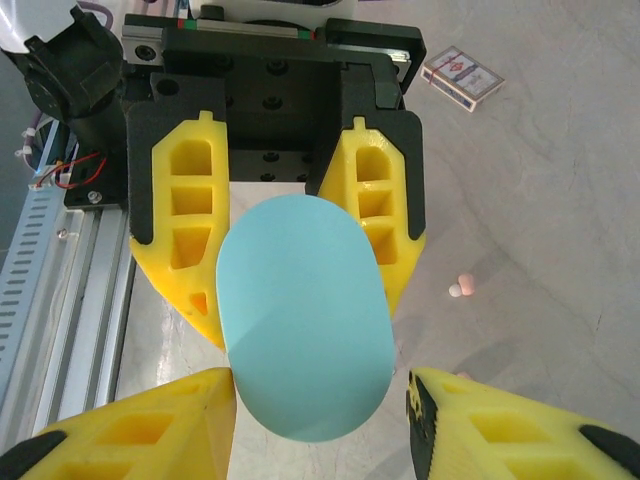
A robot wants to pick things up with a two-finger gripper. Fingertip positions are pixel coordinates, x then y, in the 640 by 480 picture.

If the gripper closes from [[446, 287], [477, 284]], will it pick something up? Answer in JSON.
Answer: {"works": true}

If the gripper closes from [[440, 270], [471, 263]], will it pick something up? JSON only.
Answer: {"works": false, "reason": "misses"}

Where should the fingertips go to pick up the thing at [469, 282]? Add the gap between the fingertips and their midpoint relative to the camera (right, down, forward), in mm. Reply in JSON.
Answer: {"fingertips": [[435, 289], [488, 285]], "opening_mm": 53, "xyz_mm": [143, 45, 381]}

